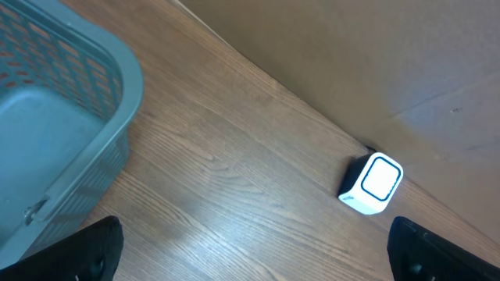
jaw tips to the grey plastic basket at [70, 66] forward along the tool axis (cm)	26.3
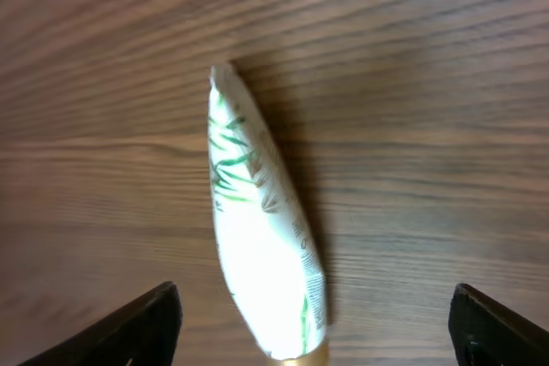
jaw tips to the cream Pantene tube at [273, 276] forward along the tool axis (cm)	7.2
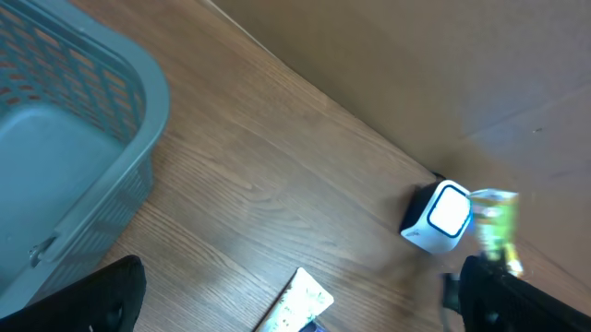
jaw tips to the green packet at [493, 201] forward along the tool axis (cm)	26.6
